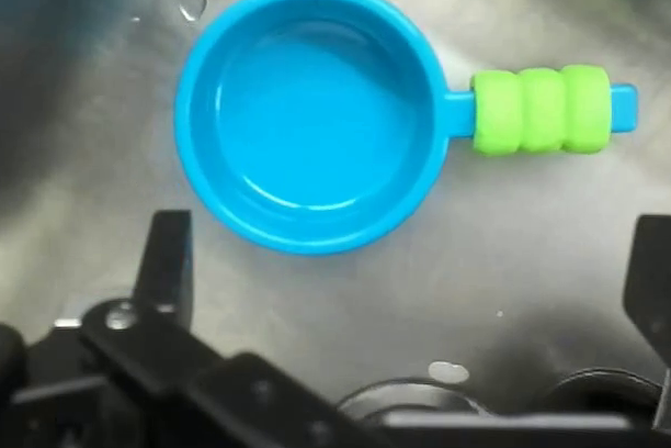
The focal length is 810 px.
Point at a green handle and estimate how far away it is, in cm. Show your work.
Pixel: (543, 110)
Edge pixels: (476, 111), (611, 108)
Apparent size = sqrt((611 - 476)**2 + (111 - 108)**2) = 135 px
Actual size ~ 5.2 cm
Depth = focal length * actual size / apparent size = 810 * 5.2 / 135 = 31.2 cm
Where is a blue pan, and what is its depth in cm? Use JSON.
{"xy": [314, 119], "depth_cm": 37.8}
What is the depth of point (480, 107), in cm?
32.5
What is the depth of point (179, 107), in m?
0.344
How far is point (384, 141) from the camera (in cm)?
37.6
